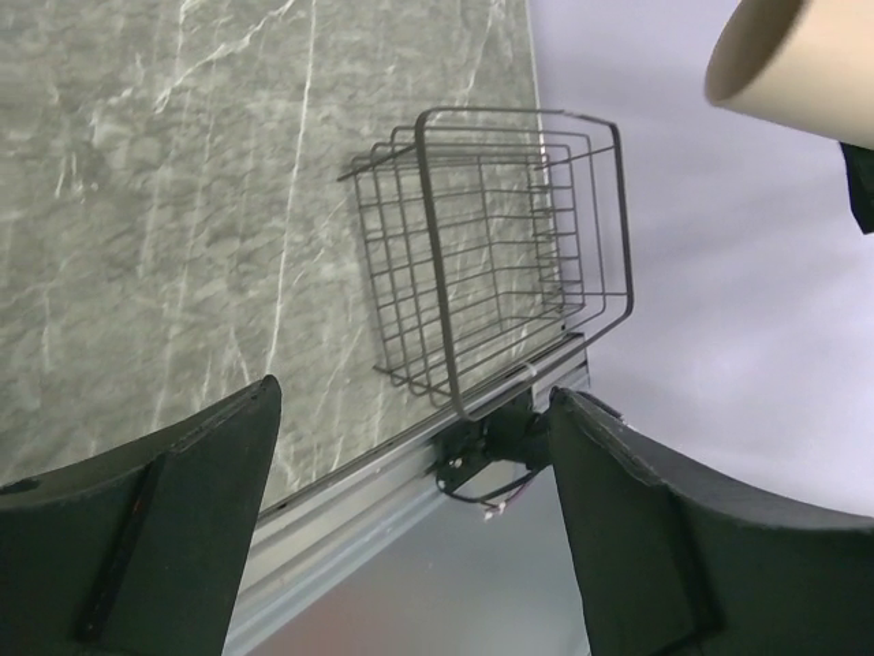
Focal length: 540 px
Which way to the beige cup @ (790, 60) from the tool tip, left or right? right
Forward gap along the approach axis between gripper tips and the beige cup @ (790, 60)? 20.7 cm
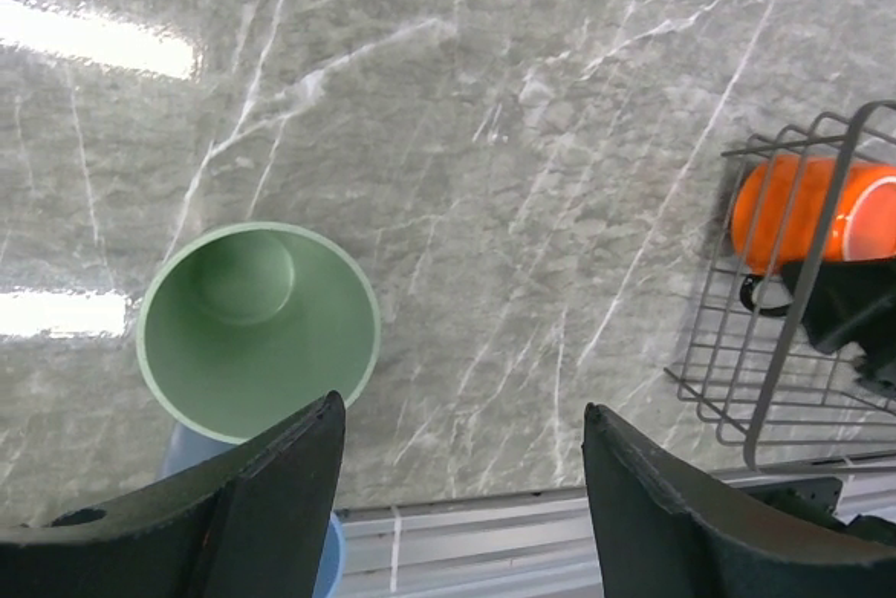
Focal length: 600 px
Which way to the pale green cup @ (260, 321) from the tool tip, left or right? left
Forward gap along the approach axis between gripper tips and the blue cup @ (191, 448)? 9.0 cm
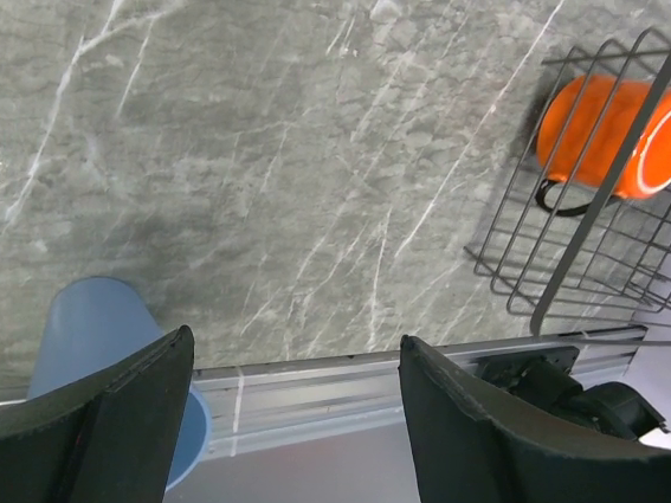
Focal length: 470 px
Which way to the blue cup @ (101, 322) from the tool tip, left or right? left
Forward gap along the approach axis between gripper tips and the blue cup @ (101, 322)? 6.1 cm
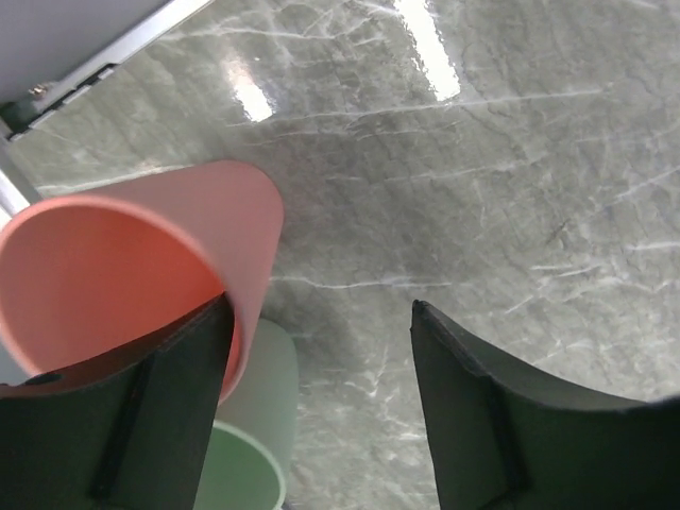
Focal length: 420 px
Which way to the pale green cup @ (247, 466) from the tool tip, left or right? left
